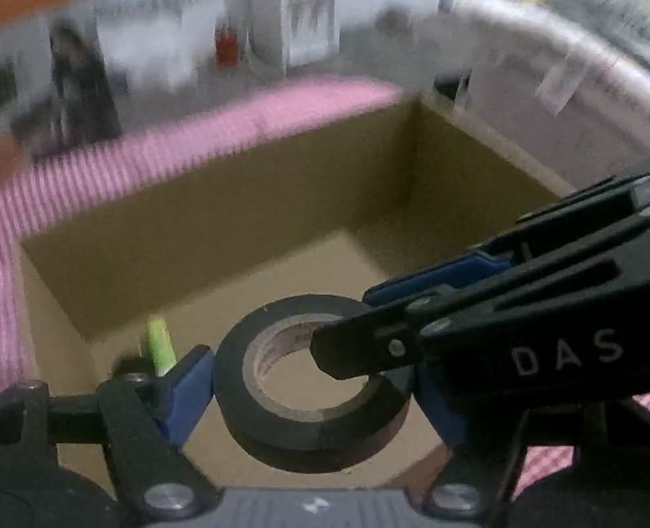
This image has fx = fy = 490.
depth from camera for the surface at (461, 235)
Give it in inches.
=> 15.0
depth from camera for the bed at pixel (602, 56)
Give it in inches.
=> 21.7
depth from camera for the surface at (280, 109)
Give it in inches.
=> 21.3
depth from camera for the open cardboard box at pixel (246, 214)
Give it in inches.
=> 13.4
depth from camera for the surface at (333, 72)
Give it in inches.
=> 68.1
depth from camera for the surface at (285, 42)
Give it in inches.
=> 67.3
